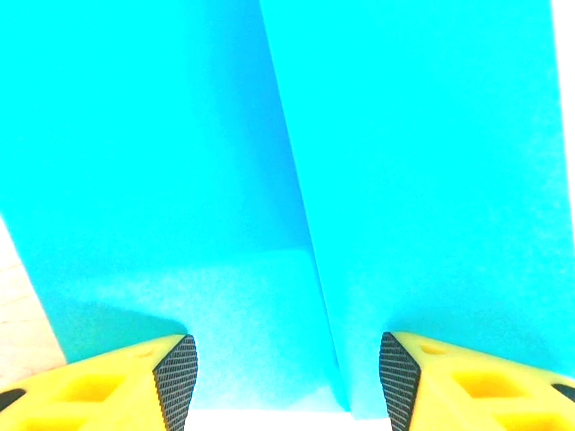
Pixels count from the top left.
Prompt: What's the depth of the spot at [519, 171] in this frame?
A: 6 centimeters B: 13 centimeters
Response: A

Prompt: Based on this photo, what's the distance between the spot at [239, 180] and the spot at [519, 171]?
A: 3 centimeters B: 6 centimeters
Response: B

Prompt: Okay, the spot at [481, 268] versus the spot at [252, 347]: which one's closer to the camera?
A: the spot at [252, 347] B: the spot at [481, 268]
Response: B

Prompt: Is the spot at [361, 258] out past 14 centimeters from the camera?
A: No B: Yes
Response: A

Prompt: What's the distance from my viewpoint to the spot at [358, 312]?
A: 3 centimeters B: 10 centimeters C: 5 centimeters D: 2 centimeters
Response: B

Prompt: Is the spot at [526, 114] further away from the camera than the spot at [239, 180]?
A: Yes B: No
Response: B

